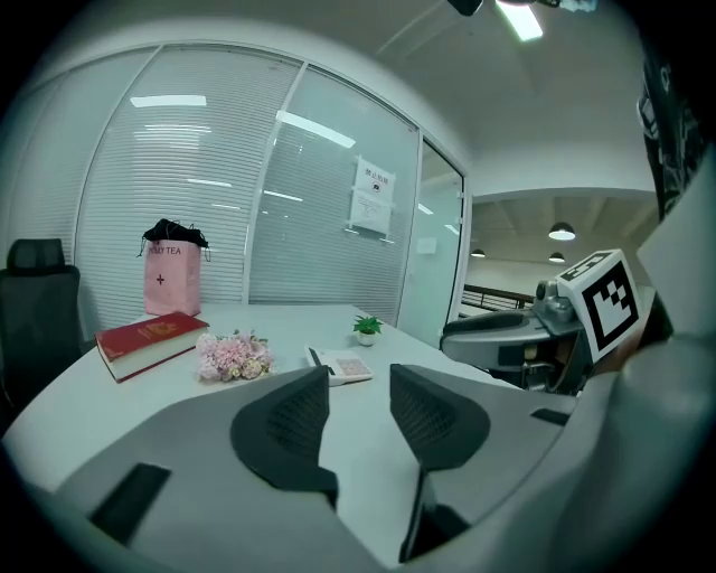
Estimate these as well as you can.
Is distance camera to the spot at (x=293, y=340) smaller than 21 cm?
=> No.
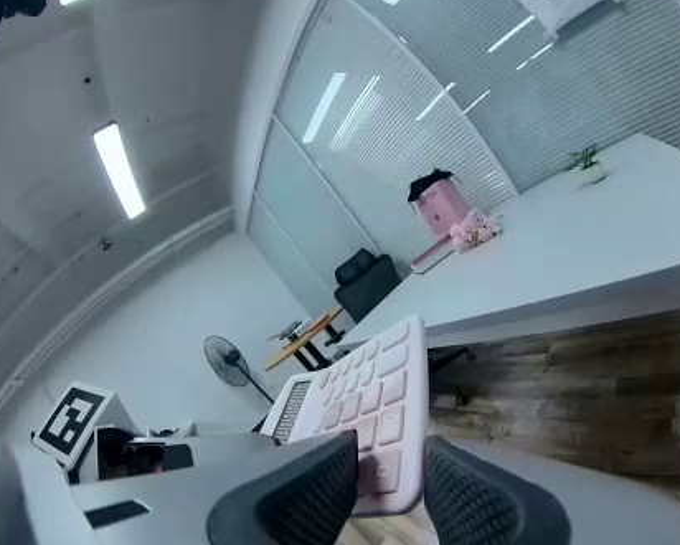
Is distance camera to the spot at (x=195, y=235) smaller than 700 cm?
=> Yes.
